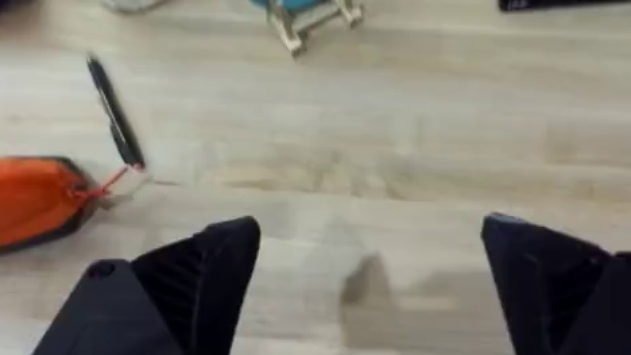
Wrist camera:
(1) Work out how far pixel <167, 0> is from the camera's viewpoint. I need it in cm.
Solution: 55.4 cm.
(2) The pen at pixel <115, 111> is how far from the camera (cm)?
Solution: Its depth is about 51.8 cm.
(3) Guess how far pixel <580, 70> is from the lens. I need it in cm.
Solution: Estimated at 46.6 cm.
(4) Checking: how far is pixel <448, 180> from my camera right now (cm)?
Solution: Estimated at 45.5 cm.
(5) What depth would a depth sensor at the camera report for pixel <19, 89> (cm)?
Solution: About 54.8 cm.
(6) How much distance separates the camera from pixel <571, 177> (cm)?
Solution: I'd estimate 43.9 cm.
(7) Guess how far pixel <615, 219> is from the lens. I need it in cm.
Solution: 42.2 cm.
